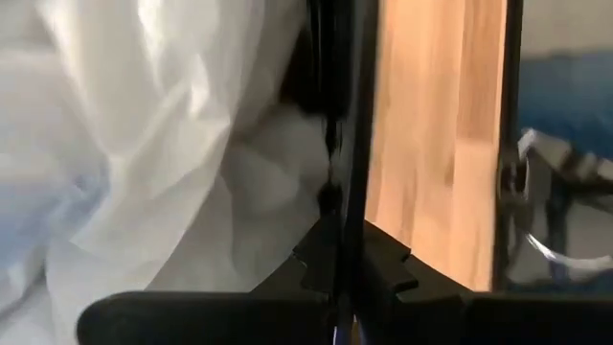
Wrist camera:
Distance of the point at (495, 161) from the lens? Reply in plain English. The point at (495, 161) lies at roughly 15.0 inches from the camera.
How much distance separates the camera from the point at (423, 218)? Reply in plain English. The picture puts the point at (423, 218) at a depth of 14.8 inches.
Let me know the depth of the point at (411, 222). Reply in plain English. The distance between the camera and the point at (411, 222) comes out to 14.8 inches.
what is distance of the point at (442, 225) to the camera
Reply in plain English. The camera is separated from the point at (442, 225) by 14.9 inches.
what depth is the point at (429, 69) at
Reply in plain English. The point at (429, 69) sits 15.2 inches from the camera.
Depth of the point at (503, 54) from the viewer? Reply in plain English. Measured from the camera, the point at (503, 54) is 15.3 inches away.
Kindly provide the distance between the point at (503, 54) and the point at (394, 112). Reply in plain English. In the real scene, the point at (503, 54) and the point at (394, 112) are separated by 6.3 inches, point to point.
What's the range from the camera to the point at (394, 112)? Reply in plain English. By my estimate, the point at (394, 112) is 15.0 inches from the camera.
